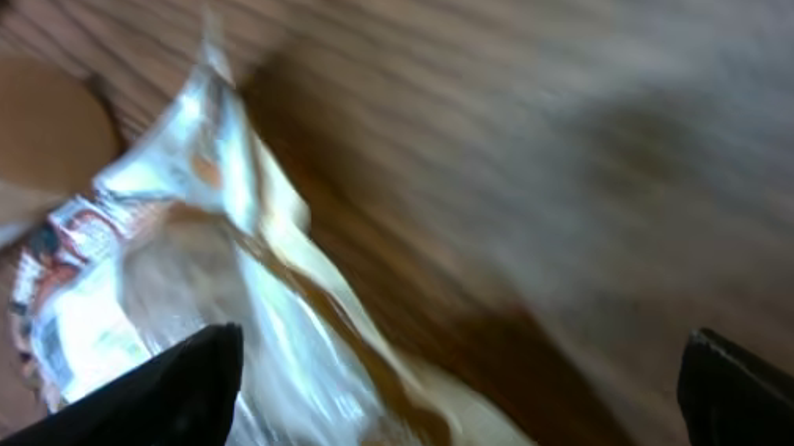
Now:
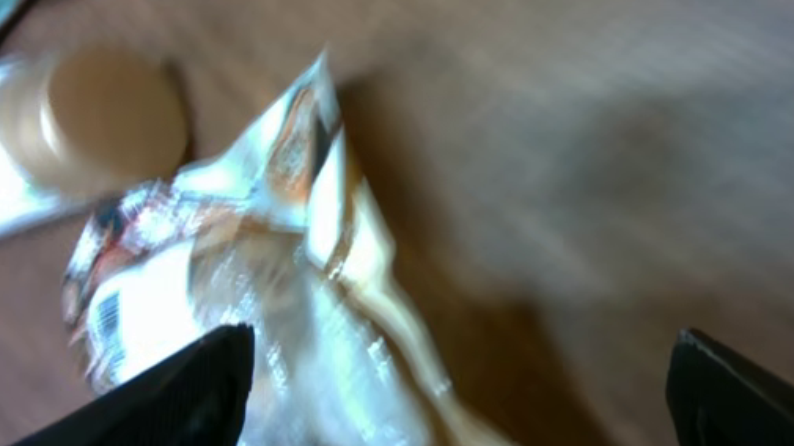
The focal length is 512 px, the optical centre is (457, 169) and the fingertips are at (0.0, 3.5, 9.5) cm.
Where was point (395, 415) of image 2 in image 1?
[345, 381]
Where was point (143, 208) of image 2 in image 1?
[73, 218]
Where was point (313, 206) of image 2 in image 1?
[231, 181]
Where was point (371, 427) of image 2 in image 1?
[324, 398]
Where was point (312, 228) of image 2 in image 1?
[233, 203]
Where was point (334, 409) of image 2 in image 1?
[281, 385]
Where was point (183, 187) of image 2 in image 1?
[106, 188]
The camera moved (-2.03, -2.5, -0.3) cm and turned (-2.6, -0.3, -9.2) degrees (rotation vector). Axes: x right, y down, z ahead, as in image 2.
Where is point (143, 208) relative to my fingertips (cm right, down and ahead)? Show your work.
Same point in image 1: (73, 218)
Lens distortion: small
With the camera's turn undone = (73, 218) rotated by (2.6, 0.3, 9.2) degrees = (76, 133)
Parallax in y = 133 − 208 = -75 px
Pixels from centre = 133 − 169 = -36 px
Depth = (focal length × move down − pixels from centre × move ahead) ÷ parallax = (512 × (-2.5) − (-36) × (-0.3)) ÷ (-75) = (-1280 − 10.8) ÷ (-75) = -1290.8 ÷ (-75) = 17.2 cm
Right of the camera ≈ -10.7 cm
Down from the camera ≈ 1.3 cm
From the fingertips = (right, down, depth) − fingertips = (-10.7, 1.3, 17.2) − (0.0, 3.5, 9.5) = (-10.7, -2.2, 7.7) cm
Between the fingers? no
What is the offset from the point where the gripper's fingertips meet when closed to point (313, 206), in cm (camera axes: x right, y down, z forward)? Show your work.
Same point in image 1: (231, 181)
Lens distortion: small
With the camera's turn undone = (231, 181) rotated by (2.6, 0.3, 9.2) degrees = (237, 122)
Parallax in y = 122 − 206 = -84 px
Pixels from centre = 122 − 169 = -47 px
Depth = (focal length × move down − pixels from centre × move ahead) ÷ parallax = (512 × (-2.5) − (-47) × (-0.3)) ÷ (-84) = (-1280 − 14.1) ÷ (-84) = -1294.1 ÷ (-84) = 15.4 cm
Right of the camera = (x − centre x) × depth ÷ focal length = (313 − 457) × 15.4 ÷ 512 = -4.3 cm
Down from the camera = (y − centre y) × depth ÷ focal length = (206 − 169) × 15.4 ÷ 512 = 1.1 cm
From the fingertips = (right, down, depth) − fingertips = (-4.3, 1.1, 15.4) − (0.0, 3.5, 9.5) = (-4.3, -2.4, 5.9) cm
Between the fingers? no
